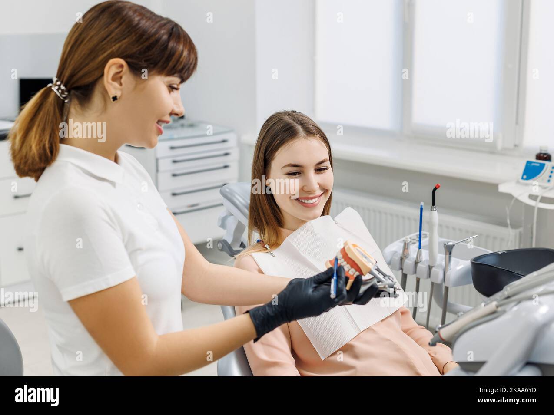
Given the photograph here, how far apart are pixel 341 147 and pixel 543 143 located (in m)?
0.97

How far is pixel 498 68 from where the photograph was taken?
2835mm

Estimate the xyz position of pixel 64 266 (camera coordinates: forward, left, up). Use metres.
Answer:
(0.98, 0.33, -0.09)

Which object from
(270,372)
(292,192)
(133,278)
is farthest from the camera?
(292,192)

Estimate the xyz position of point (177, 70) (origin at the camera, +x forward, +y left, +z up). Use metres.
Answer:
(1.11, 0.18, 0.24)

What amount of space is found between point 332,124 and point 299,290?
2.58 metres

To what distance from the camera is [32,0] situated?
10.7ft

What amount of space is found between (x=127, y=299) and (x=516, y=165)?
2201 millimetres

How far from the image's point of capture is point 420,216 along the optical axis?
5.68 feet

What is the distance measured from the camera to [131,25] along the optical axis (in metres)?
1.05

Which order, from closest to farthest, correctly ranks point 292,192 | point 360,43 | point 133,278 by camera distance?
point 133,278, point 292,192, point 360,43

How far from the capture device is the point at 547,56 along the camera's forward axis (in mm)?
2655

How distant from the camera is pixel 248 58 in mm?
3488

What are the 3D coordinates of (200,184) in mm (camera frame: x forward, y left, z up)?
(3520, 431, 129)

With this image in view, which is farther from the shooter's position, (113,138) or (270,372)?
(270,372)

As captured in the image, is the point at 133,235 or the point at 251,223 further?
the point at 251,223

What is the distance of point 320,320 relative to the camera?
144 cm

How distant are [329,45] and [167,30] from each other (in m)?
2.58

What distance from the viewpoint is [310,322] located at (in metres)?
1.43

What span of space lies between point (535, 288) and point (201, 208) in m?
2.78

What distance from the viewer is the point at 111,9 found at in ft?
3.46

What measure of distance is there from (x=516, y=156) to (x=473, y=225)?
0.43 metres

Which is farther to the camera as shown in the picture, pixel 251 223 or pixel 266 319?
pixel 251 223
